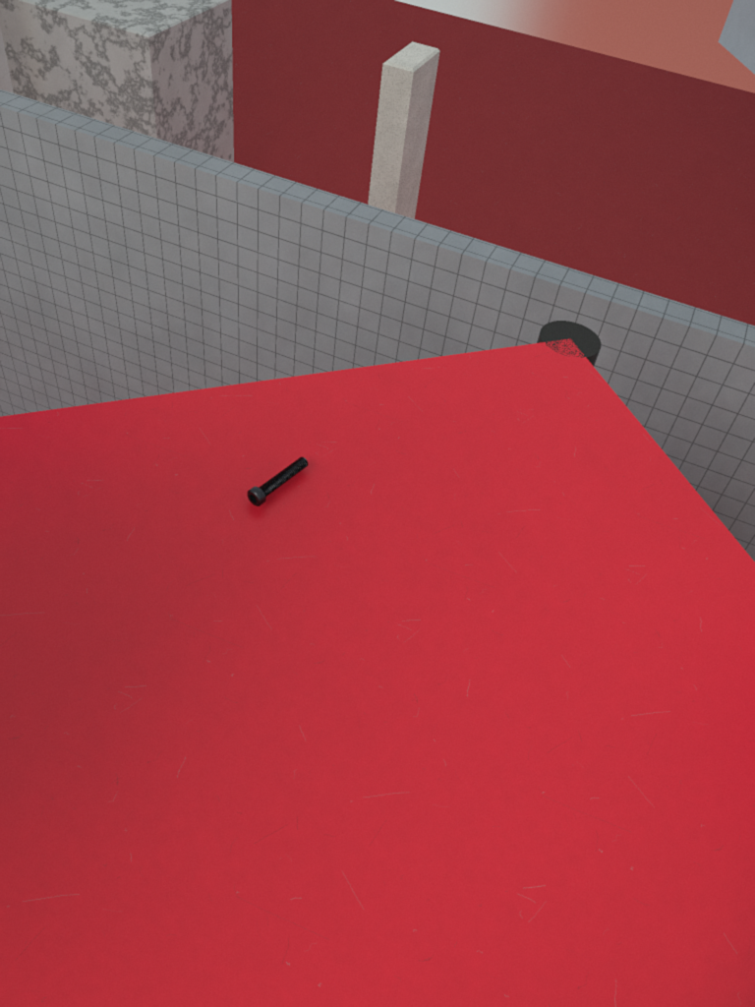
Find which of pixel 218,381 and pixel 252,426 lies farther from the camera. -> Pixel 218,381.
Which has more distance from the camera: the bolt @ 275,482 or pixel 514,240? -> Pixel 514,240.
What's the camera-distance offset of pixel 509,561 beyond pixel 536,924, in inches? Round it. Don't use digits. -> Two inches.
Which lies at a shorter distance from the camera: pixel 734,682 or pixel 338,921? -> Pixel 338,921.
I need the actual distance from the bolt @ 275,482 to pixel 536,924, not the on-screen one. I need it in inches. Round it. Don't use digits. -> Four inches.
